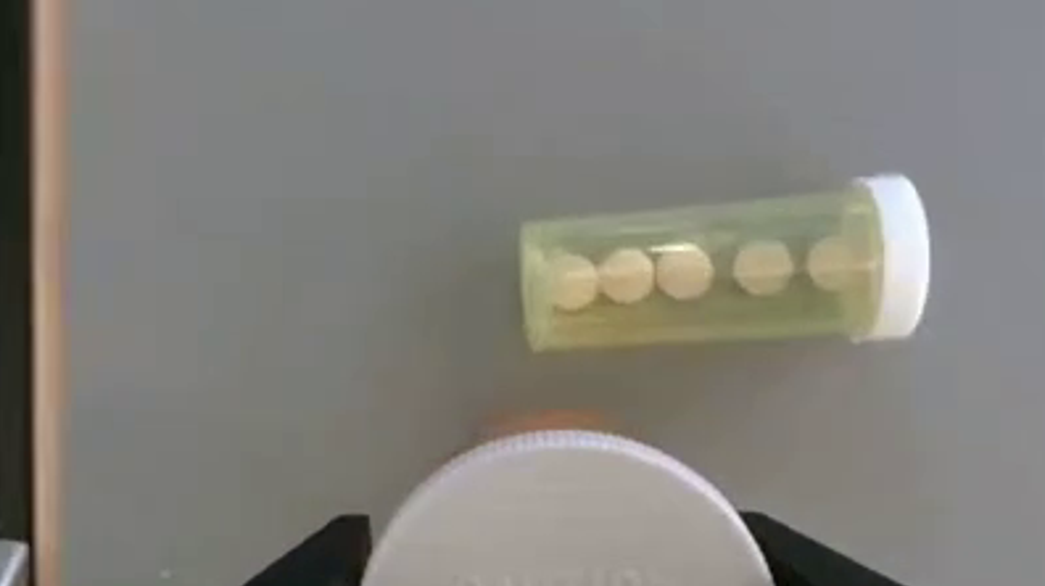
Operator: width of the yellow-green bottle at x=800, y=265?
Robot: about 21 mm
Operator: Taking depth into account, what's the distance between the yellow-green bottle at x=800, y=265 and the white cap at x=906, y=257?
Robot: about 15 mm
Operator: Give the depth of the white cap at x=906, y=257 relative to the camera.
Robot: about 128 mm
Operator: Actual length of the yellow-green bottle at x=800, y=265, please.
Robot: about 61 mm
